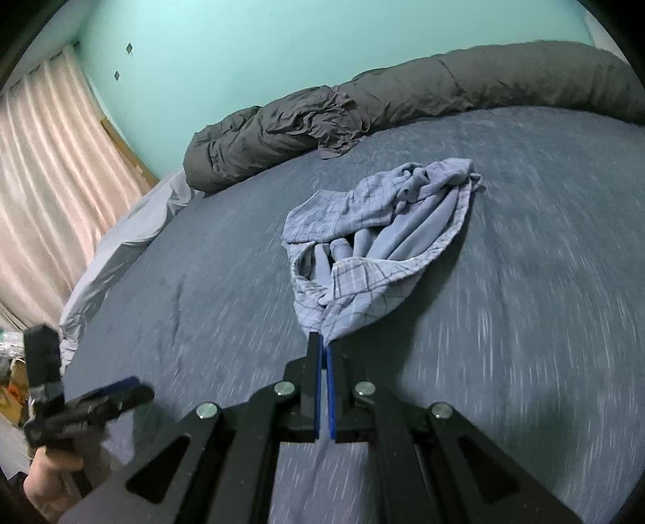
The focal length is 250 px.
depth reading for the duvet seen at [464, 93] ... 371 mm.
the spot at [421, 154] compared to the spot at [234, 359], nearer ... The spot at [234, 359].
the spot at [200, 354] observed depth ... 253 mm.
